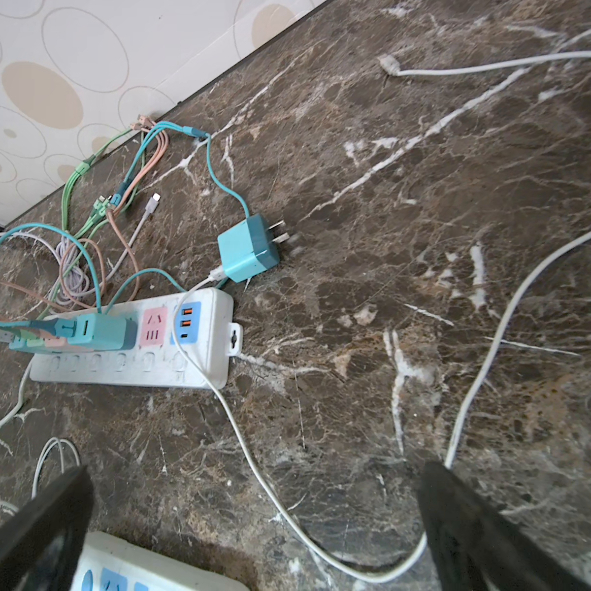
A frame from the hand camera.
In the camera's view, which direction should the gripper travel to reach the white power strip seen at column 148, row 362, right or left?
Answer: Left
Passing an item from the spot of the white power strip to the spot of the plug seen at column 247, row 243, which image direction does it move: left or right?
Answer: Right
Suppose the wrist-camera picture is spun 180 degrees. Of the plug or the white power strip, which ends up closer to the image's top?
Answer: The white power strip
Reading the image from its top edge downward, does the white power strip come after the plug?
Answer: Yes
